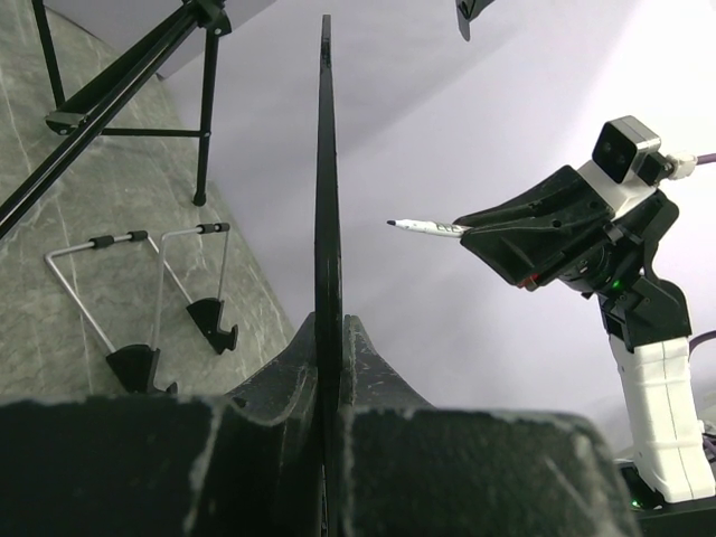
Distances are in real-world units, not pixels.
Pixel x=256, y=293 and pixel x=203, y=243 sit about 0.13 m from each other.
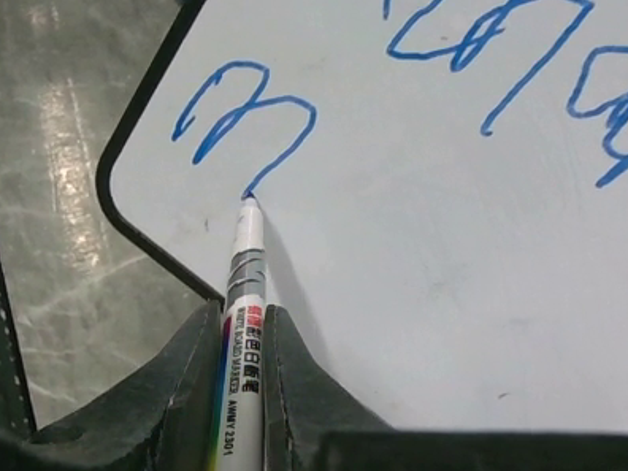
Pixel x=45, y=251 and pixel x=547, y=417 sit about 0.31 m from each other.
